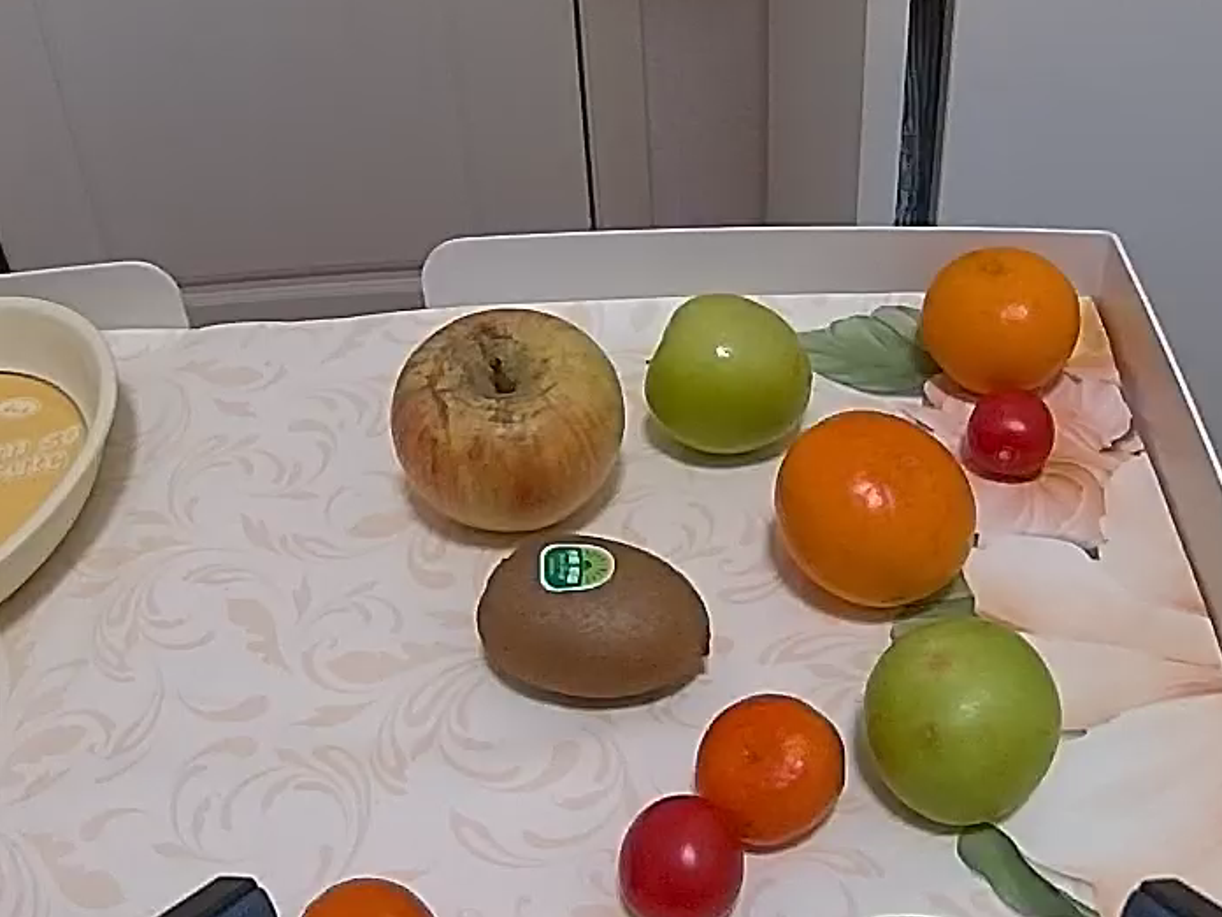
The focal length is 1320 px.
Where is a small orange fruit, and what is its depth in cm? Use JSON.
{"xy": [998, 313], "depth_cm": 44.6}
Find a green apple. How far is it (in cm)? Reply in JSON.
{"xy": [724, 385], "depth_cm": 42.1}
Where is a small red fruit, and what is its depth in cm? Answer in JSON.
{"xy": [675, 852], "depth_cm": 31.2}
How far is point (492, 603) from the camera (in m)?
0.367
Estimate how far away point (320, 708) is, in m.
0.377
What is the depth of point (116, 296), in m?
0.496
